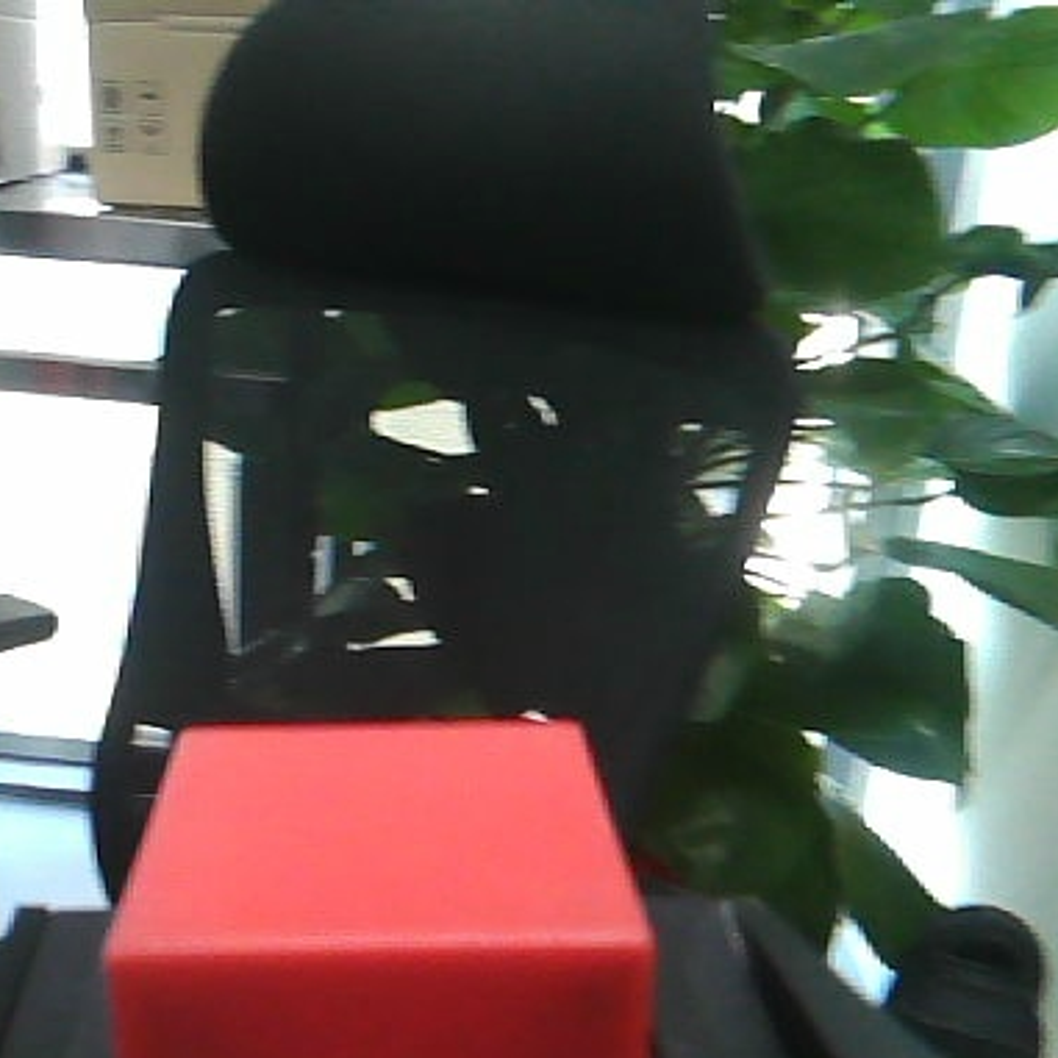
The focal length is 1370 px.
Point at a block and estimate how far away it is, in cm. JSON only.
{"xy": [376, 1056], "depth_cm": 8.8}
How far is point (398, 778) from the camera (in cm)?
10.8
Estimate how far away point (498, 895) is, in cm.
9.7
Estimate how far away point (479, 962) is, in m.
0.09
